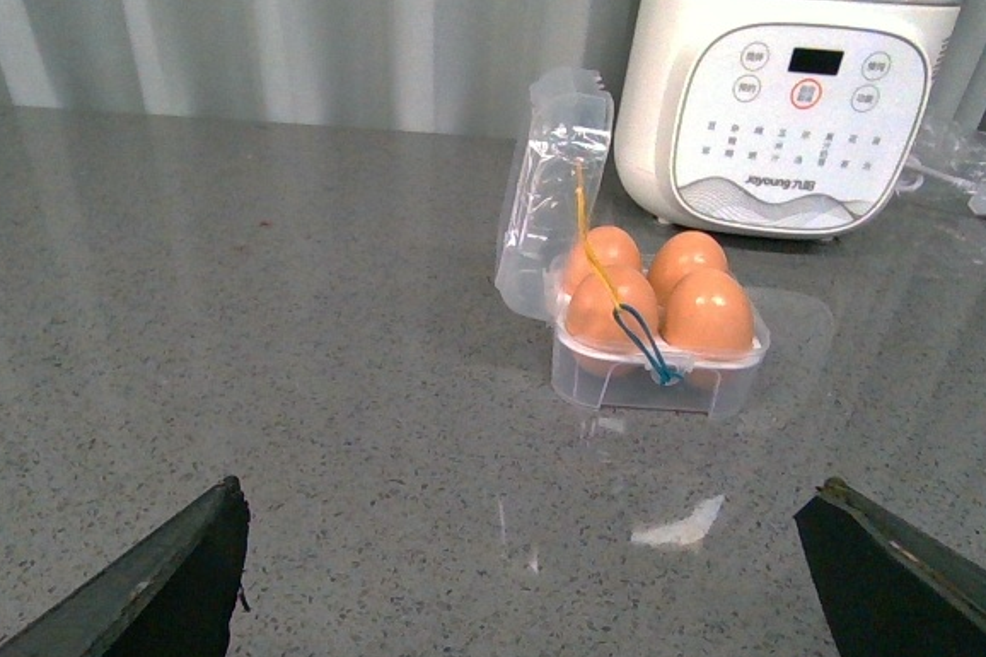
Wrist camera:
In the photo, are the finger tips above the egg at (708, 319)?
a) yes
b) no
b
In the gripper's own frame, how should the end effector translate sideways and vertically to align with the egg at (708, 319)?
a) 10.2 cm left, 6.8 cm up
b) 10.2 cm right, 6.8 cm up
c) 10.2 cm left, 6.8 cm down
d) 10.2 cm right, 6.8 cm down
d
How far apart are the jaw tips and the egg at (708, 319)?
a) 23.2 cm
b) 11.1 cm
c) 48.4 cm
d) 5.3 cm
a
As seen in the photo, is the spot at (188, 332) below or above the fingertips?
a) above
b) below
a
